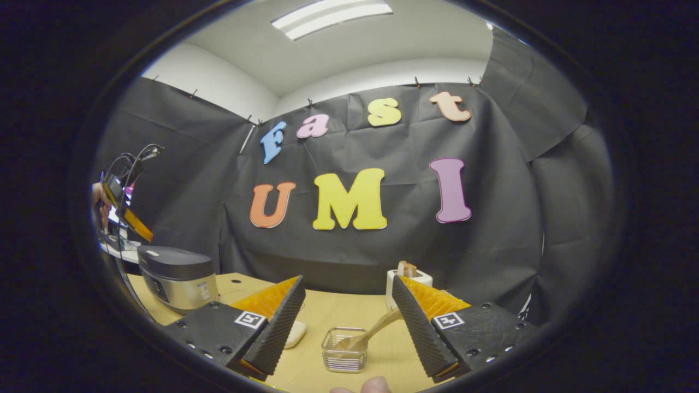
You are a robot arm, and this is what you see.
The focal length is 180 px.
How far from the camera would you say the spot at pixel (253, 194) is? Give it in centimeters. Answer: 110.5
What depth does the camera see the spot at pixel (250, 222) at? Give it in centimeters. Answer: 102.8
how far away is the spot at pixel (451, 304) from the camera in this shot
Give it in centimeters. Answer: 8.5
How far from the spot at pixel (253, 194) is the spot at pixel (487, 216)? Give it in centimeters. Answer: 134.8
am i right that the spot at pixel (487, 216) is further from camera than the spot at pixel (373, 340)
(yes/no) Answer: Yes.
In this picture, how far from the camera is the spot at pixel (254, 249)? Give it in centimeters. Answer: 94.2
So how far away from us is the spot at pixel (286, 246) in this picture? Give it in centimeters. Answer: 87.7
